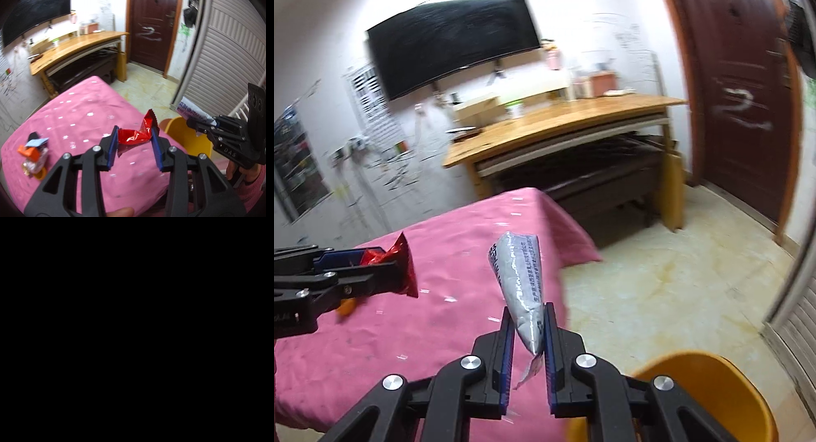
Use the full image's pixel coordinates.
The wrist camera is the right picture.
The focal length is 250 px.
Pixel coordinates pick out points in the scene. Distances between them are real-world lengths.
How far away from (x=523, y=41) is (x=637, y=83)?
2.883 feet

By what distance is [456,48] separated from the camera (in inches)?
45.21

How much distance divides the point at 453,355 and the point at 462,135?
1248 millimetres

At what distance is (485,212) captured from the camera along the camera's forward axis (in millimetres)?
408

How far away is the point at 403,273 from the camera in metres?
0.14

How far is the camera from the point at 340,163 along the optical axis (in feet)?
4.13

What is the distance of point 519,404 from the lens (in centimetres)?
14.3

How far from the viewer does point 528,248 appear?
0.399 ft

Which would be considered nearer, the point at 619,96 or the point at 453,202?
the point at 619,96

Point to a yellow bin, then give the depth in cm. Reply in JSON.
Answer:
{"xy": [715, 387], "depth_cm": 21.1}

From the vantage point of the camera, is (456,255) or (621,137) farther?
(621,137)

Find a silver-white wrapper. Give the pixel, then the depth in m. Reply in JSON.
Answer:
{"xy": [520, 279], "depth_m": 0.105}

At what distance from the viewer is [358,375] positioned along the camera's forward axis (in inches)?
6.98

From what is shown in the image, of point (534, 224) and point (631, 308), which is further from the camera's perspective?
point (631, 308)

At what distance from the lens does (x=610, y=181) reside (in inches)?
45.75

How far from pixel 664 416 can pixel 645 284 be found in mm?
1179

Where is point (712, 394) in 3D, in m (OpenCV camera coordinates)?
(0.226, 0.213, 0.217)

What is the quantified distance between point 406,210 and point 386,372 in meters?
1.60

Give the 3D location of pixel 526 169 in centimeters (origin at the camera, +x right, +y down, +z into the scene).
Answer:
(-9.6, -27.4, 132.9)
